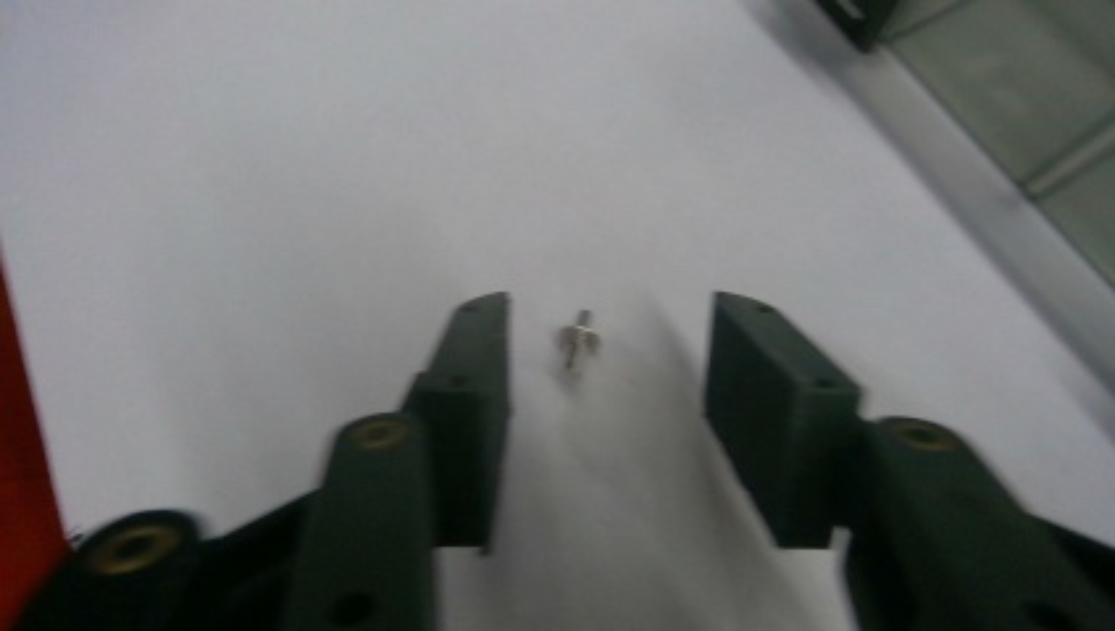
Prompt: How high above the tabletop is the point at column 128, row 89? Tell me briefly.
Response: Its height is 0.0 centimeters.

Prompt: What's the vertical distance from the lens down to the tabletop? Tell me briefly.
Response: The camera is at 12.3 centimeters.

